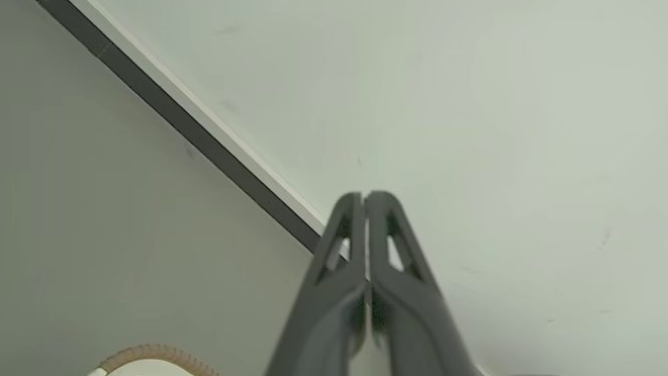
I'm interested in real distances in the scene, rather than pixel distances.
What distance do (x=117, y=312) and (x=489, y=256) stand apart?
0.587 metres

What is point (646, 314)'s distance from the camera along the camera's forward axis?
2.847 feet

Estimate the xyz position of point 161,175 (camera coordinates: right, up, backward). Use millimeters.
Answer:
(-254, 18, -738)

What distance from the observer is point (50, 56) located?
0.689 meters

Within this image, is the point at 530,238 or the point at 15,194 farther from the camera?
the point at 530,238

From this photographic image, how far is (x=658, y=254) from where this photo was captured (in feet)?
2.596

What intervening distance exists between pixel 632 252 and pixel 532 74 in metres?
0.373

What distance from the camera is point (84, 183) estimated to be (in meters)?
0.636

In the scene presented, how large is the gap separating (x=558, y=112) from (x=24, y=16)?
2.514ft

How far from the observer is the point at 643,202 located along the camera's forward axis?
74.2 cm

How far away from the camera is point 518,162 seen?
0.739 metres

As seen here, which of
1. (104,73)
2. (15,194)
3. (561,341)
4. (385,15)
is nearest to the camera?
(15,194)

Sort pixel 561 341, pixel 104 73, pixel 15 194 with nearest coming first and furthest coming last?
pixel 15 194
pixel 104 73
pixel 561 341

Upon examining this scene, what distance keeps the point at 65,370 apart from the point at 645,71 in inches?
30.69

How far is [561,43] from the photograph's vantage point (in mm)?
630

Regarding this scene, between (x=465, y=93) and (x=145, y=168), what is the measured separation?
47.3cm

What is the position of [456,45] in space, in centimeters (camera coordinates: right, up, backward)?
(16.7, 19.3, -65.7)

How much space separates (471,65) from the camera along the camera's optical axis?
0.668 metres

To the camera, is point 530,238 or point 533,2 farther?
point 530,238

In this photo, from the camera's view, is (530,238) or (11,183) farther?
(530,238)

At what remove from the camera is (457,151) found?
74.7 centimetres

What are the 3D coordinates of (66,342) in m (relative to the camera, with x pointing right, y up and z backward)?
(-0.279, -0.162, -0.525)

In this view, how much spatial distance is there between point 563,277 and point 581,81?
367mm
